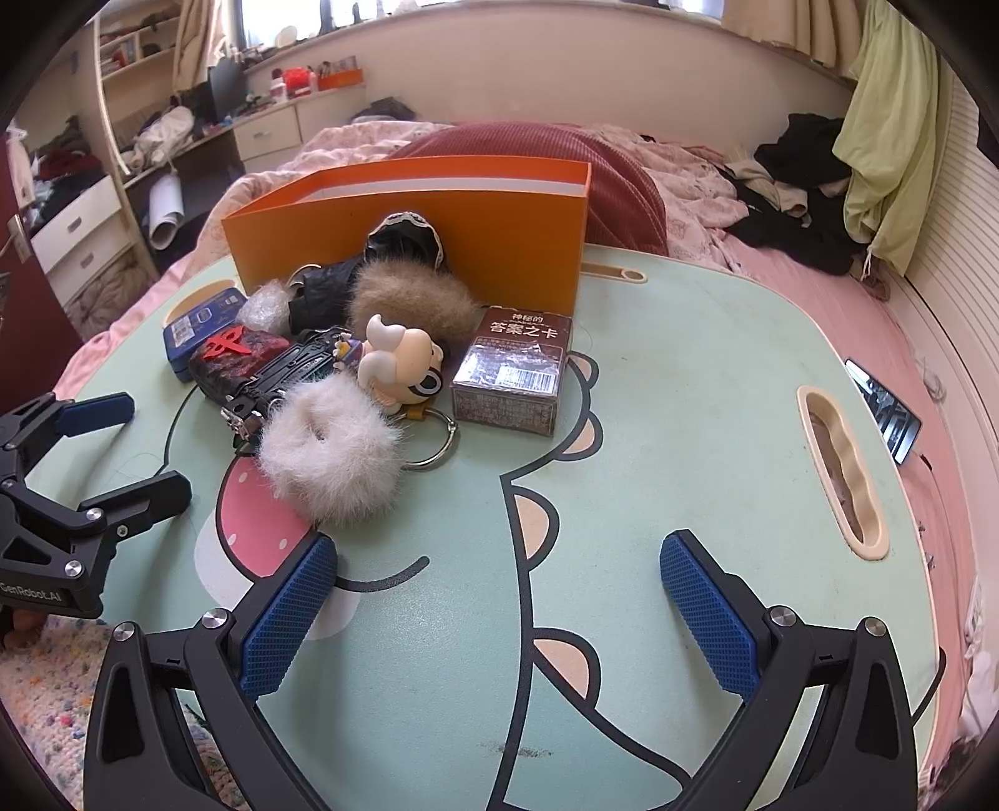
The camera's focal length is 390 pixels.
Does the right side of the frame lie nearer to the white fur pom at <331, 457> than the left side does?
no
Which direction, left or right, would a camera pan that heads toward the white fur pom at <331, 457>?
left
If the picture were flipped upside down, would the brown fur pom at <404, 291> be above the white fur pom at <331, 457>?
no
